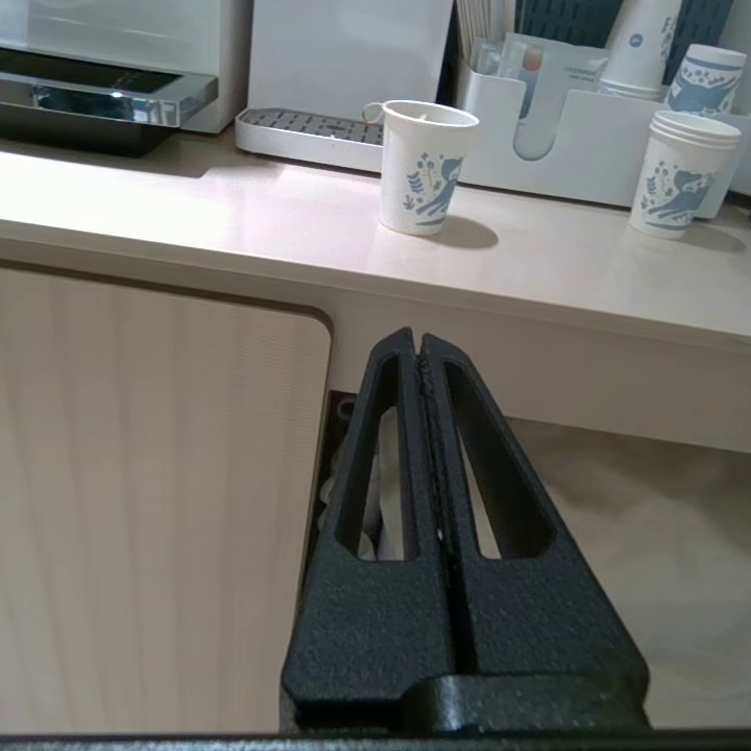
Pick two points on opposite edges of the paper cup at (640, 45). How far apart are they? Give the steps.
Real size ≈ 5.9 cm
Edges: (609, 38), (669, 52)
Size in pixels = √((669 - 609)² + (52 - 38)²) = 62 px
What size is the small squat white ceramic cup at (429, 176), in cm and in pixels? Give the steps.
Real size ≈ 10.3 cm
Edges: (429, 103), (429, 234)
Size in pixels = 234 - 103 = 131 px
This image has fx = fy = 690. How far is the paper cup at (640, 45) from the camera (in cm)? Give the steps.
Distance from the camera = focal length × real size / size in pixels = 690 × 5.9 / 62 = 65.7 cm
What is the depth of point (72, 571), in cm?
65.0
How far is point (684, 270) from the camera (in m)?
0.569
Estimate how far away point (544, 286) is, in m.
0.496
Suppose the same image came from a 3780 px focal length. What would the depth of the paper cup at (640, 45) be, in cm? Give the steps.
Distance from the camera = focal length × real size / size in pixels = 3780 × 5.9 / 62 = 359.7 cm
